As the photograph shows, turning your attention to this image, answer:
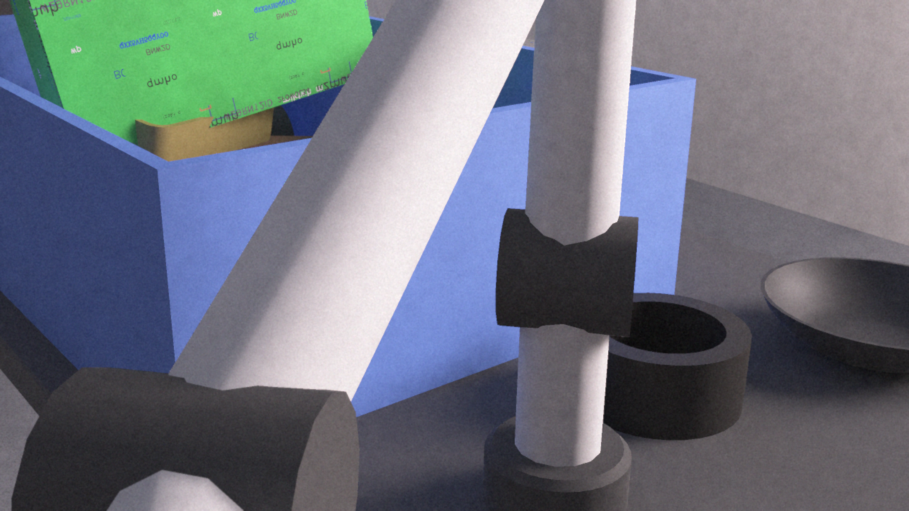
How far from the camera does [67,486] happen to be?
20.9 cm

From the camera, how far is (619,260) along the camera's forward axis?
43.7 cm

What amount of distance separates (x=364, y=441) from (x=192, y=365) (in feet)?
1.124

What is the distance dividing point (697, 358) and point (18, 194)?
451 mm

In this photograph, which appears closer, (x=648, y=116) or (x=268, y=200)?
(x=268, y=200)

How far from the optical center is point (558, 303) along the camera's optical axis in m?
0.444

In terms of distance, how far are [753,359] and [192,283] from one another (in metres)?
0.379

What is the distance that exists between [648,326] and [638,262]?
0.088m

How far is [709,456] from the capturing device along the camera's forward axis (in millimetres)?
555

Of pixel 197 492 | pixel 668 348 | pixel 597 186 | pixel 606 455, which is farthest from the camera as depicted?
pixel 668 348

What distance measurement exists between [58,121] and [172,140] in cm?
24.1

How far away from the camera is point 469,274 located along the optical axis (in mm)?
616

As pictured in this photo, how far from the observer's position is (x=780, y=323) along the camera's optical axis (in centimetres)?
72.5

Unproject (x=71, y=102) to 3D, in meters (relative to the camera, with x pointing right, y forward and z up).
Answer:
(-0.294, 0.762, 0.117)

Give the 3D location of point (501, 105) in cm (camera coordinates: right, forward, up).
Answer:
(4.0, 85.6, 12.9)

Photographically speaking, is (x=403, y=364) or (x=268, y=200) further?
(x=403, y=364)

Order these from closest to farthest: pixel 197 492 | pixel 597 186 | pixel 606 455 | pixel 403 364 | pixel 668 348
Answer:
pixel 197 492 → pixel 597 186 → pixel 606 455 → pixel 403 364 → pixel 668 348

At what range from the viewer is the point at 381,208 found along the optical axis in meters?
0.260

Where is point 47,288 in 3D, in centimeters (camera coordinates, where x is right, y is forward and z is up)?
(-26.8, 65.5, -2.2)

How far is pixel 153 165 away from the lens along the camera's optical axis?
472 mm

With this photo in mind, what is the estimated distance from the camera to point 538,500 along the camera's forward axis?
471mm

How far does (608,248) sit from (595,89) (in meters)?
0.070

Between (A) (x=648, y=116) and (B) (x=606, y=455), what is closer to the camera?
(B) (x=606, y=455)
